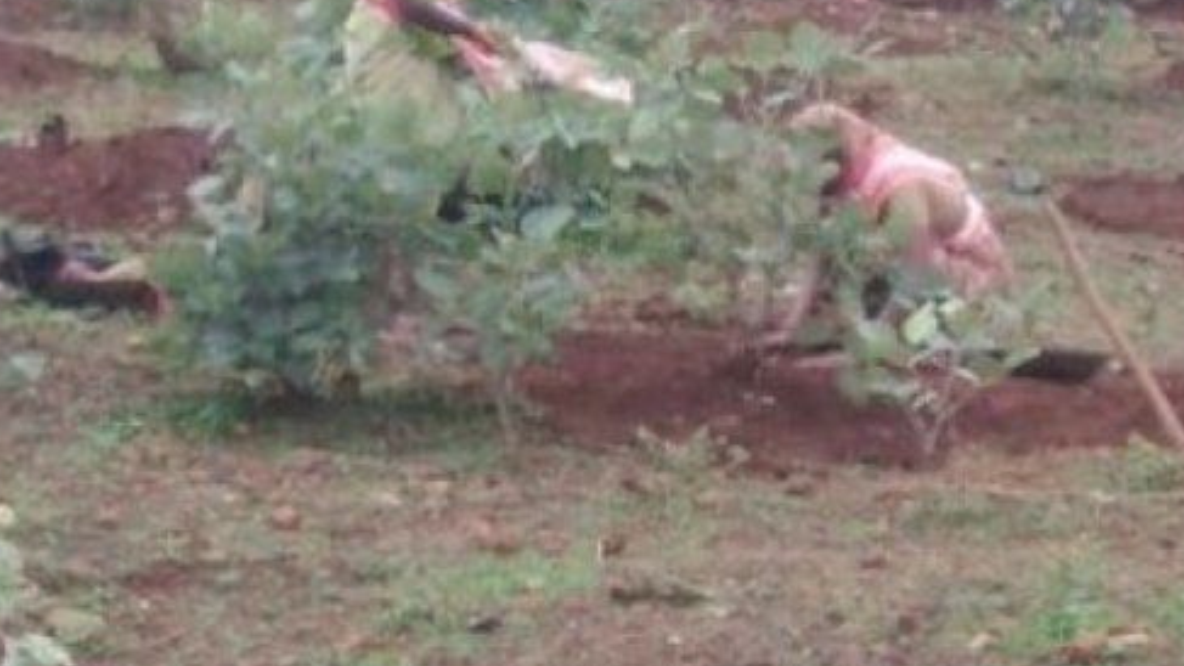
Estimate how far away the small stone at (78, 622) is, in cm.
687.5
